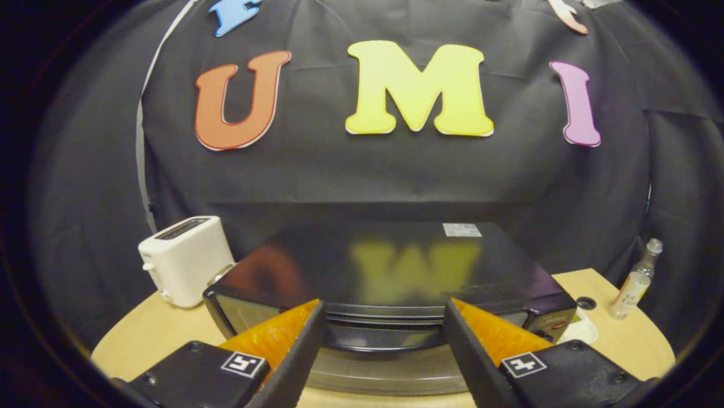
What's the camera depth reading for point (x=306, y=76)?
52.2 centimeters
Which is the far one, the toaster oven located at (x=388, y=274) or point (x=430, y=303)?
the toaster oven located at (x=388, y=274)
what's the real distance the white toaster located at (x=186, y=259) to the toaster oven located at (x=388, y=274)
40.6 centimeters
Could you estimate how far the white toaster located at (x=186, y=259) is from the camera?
36.3 centimeters
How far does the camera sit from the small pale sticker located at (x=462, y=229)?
31.2 centimeters
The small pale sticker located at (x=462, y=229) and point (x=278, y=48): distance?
69.2 centimeters
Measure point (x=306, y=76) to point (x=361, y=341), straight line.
63.3 centimeters
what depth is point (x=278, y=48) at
49.9 centimeters
